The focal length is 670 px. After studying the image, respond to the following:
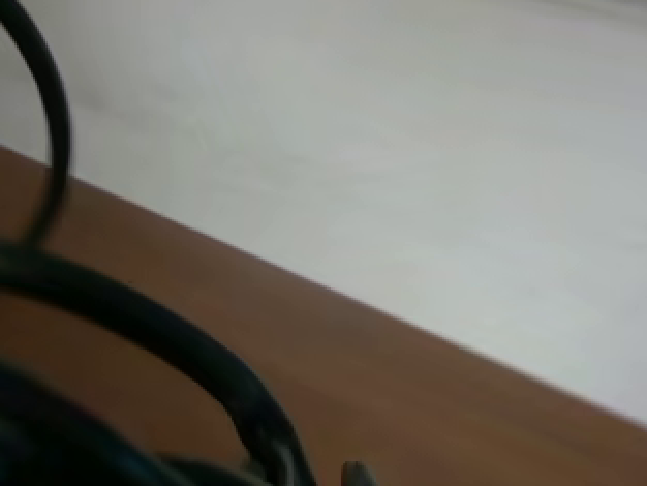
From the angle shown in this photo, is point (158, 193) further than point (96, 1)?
Yes

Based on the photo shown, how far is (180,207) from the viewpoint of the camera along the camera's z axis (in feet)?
2.81

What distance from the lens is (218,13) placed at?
2.328 feet

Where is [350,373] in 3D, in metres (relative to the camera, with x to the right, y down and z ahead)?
(0.027, 0.132, 0.679)

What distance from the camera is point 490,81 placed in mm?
600

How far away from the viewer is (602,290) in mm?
630

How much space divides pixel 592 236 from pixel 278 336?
0.33 m

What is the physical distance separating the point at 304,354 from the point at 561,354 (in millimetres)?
261

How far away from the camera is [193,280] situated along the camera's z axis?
772mm

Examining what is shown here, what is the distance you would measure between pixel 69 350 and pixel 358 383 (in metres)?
0.29

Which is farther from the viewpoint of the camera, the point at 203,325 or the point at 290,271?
the point at 290,271

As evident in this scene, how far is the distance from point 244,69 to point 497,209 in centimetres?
30.4

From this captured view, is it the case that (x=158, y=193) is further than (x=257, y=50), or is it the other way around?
(x=158, y=193)

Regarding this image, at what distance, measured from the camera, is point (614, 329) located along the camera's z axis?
2.099 ft

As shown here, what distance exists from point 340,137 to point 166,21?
23.9 cm

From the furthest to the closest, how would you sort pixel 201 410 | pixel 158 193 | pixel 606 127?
pixel 158 193, pixel 201 410, pixel 606 127

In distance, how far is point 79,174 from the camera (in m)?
0.92

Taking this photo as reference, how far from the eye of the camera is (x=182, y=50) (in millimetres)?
752

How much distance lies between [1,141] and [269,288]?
498 mm

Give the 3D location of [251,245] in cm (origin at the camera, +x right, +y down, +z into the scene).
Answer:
(-8.9, 0.3, 82.4)

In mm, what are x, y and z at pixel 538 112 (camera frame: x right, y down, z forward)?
(189, -114, 591)

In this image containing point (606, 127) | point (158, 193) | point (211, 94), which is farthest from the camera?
point (158, 193)

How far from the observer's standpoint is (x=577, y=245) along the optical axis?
0.62 m
